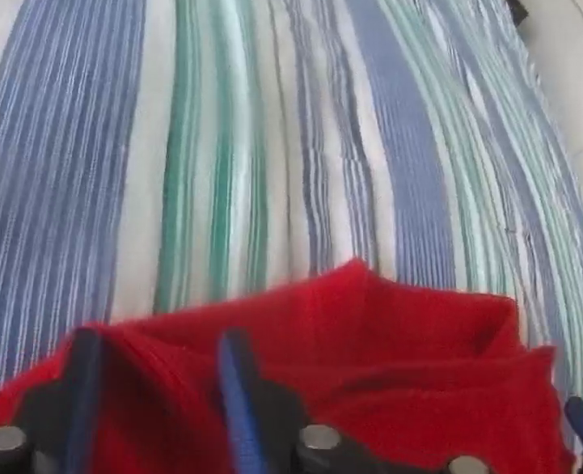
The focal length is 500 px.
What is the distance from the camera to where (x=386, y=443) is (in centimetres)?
17.6

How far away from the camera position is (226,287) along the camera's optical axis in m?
0.166

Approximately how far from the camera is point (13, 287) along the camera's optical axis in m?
0.119

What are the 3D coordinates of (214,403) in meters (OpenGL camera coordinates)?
(-0.019, -0.046, -0.130)

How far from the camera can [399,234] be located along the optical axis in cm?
25.5

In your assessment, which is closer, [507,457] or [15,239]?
[15,239]

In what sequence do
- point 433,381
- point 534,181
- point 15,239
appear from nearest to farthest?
point 15,239 < point 433,381 < point 534,181

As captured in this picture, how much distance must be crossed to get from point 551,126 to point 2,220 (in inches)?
27.93

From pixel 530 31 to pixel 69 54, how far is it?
1839mm

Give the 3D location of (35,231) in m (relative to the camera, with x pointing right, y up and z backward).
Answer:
(-0.073, 0.001, -0.129)

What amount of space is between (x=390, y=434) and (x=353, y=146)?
5.73 inches

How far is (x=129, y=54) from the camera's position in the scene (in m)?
0.178

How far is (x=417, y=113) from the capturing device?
1.038 ft

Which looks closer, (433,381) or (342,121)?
(433,381)

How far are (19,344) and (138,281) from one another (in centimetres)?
4.2

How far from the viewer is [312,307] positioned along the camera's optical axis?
177mm

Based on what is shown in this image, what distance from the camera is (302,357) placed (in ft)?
0.556

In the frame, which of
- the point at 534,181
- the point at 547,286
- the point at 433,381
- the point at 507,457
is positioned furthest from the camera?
the point at 534,181

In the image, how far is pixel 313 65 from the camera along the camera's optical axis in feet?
0.872

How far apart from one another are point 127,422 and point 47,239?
0.058 metres

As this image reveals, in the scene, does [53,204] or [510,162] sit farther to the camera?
[510,162]

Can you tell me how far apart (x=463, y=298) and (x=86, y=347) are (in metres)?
0.192

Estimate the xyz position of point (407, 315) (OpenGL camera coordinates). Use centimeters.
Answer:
(5.1, -3.4, -21.1)
